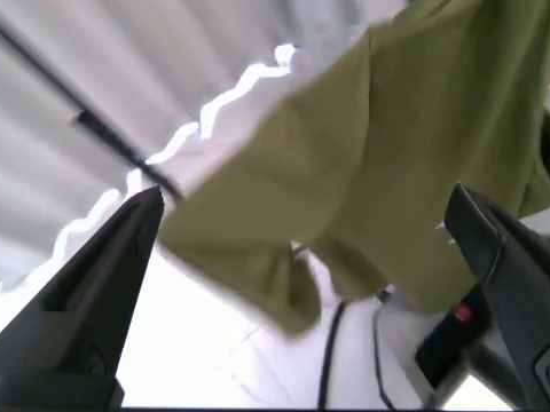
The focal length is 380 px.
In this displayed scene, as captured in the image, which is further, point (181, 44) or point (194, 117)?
point (194, 117)

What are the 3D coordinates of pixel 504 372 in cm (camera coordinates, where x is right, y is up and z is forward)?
(20.5, -14.9, 32.9)

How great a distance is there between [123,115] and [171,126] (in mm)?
210

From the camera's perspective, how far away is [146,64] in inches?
50.39

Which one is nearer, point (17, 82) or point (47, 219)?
point (17, 82)

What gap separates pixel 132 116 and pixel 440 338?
1.236m

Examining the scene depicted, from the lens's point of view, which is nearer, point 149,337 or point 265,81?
point 149,337

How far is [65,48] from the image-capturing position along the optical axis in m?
1.114

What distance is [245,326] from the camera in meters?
1.127

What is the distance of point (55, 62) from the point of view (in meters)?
1.121

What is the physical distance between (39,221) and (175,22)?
0.913m

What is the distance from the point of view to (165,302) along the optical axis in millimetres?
1255

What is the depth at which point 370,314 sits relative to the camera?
3.347 ft

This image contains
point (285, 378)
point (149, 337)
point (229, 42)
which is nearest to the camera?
point (285, 378)

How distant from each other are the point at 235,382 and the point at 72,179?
3.098 feet

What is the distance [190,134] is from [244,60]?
0.375 m

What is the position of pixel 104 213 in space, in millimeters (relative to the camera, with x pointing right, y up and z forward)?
(-693, -30, 1514)

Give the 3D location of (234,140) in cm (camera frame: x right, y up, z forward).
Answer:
(-16.1, 26.2, 148.2)

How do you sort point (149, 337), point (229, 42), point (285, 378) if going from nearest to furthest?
point (285, 378) < point (149, 337) < point (229, 42)

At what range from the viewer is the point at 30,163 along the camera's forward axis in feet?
4.138

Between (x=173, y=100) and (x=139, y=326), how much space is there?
0.835 metres

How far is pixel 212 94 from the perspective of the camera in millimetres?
1544

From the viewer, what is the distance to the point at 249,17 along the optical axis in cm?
137.5
